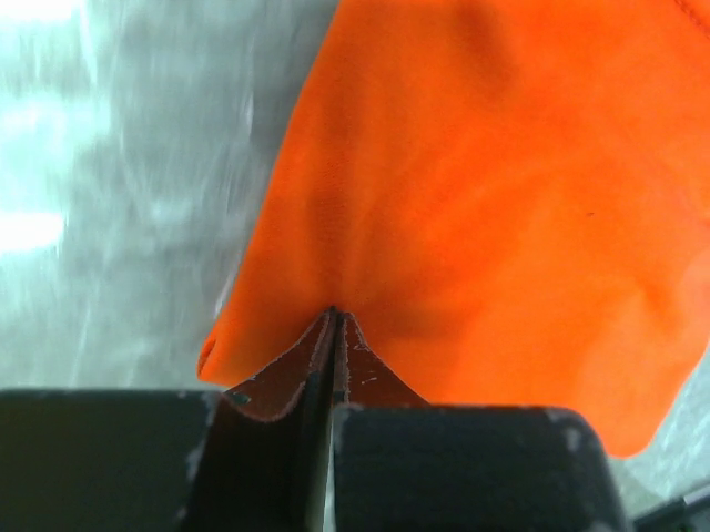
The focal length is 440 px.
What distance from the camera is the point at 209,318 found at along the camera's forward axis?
13.7 centimetres

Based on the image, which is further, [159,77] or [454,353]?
[454,353]

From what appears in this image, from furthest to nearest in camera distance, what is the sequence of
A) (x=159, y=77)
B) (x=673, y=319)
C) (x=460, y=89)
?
1. (x=673, y=319)
2. (x=460, y=89)
3. (x=159, y=77)

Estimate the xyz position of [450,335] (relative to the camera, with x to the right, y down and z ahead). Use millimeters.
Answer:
(38, 26, 169)

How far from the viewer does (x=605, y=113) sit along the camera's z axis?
0.149m

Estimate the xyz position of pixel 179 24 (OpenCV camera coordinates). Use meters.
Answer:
(-0.042, -0.058, 0.103)

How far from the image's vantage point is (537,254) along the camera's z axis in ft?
0.545

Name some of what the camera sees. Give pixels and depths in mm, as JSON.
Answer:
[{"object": "cloth", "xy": [488, 188], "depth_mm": 145}]

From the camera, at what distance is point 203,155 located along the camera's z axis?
4.61 inches

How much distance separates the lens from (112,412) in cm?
3.3

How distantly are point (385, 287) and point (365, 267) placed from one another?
0.038 ft

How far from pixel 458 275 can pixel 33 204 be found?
12.8cm

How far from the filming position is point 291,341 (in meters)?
0.142

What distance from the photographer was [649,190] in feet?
0.564

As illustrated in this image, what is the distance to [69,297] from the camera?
0.119m

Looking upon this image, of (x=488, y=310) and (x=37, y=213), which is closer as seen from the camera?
(x=37, y=213)

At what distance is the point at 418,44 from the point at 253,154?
0.055m

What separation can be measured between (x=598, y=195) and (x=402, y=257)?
8.3 centimetres
